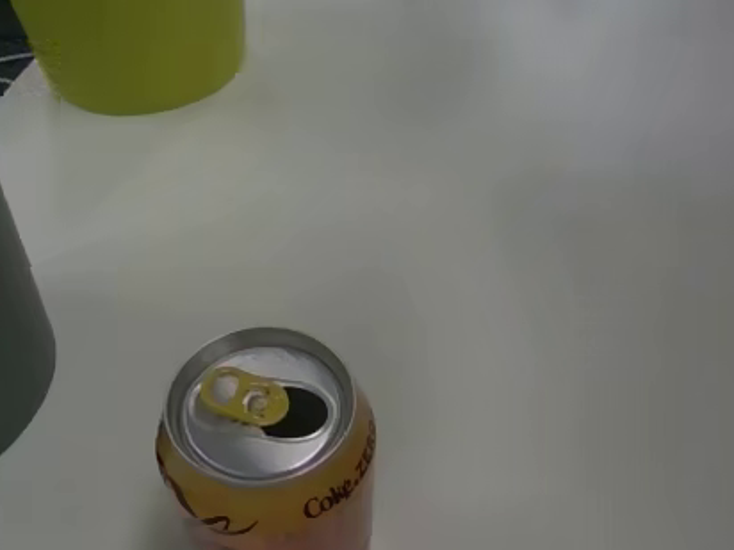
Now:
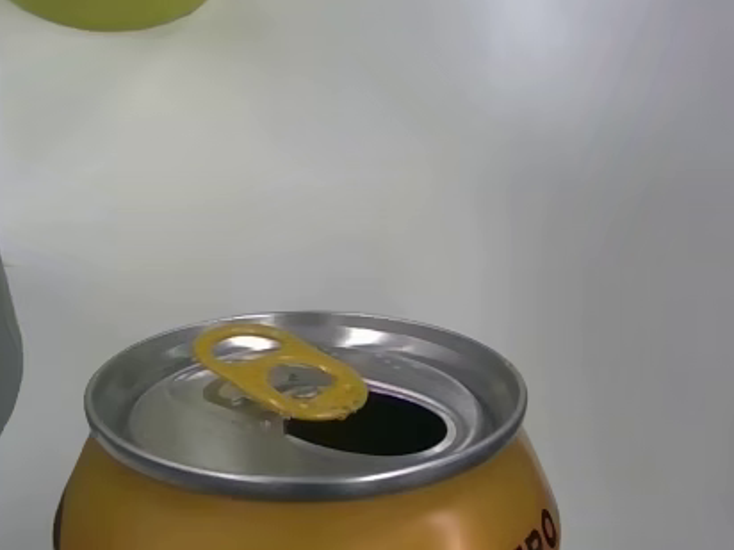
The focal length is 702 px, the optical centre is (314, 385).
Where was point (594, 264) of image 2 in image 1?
[607, 239]
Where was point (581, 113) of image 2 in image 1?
[585, 121]
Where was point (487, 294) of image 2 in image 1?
[493, 274]
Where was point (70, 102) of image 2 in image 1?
[111, 167]
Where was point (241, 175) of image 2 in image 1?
[255, 203]
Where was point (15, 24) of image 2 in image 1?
[71, 119]
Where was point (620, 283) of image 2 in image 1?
[637, 253]
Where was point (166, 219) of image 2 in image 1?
[186, 242]
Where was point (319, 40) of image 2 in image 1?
[329, 97]
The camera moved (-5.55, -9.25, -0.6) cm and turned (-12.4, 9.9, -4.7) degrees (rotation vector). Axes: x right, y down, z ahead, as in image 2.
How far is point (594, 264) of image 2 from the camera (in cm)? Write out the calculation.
Match in image 1: (607, 239)
Lens distortion: small
With the camera's turn undone = (607, 239) rotated by (12.4, -9.9, 4.7) degrees = (504, 105)
Disparity in y = 105 - 264 = -159 px
Pixels from centre = 105 - 385 = -280 px
Depth = (focal length × move down - pixels from centre × move ahead) / disparity = (702 × (-9.25) - (-280) × (-0.6)) / (-159) = (-6493.5 - 168) / (-159) = -6661.5 / (-159) = 41.9 cm
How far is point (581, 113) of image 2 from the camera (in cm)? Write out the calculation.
Match in image 1: (585, 121)
Lens distortion: small
With the camera's turn undone = (585, 121) rotated by (12.4, -9.9, 4.7) degrees = (502, -29)
Disparity in y = -29 - 113 = -142 px
Pixels from centre = -29 - 385 = -414 px
Depth = (focal length × move down - pixels from centre × move ahead) / disparity = (702 × (-9.25) - (-414) × (-0.6)) / (-142) = (-6493.5 - 248.4) / (-142) = -6741.9 / (-142) = 47.5 cm
